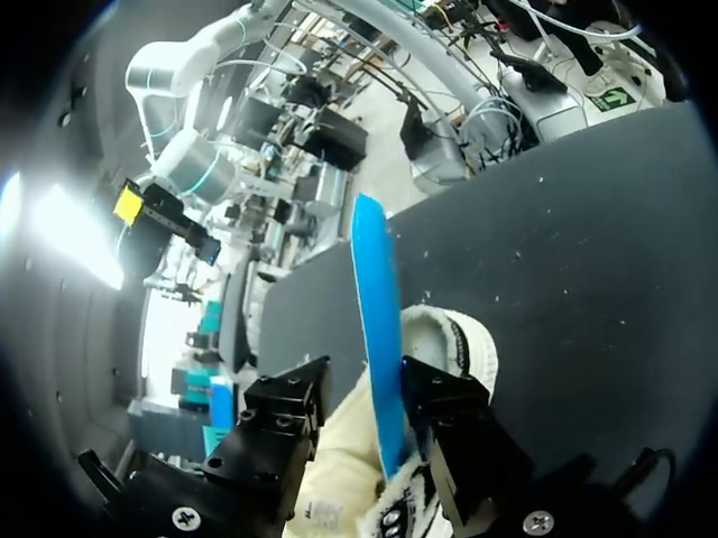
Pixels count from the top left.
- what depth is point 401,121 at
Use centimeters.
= 164.9
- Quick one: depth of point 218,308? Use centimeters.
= 232.9
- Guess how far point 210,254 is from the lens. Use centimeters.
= 19.6
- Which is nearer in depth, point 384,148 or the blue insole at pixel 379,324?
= blue insole at pixel 379,324
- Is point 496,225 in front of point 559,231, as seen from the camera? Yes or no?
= No.
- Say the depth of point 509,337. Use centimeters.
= 13.7
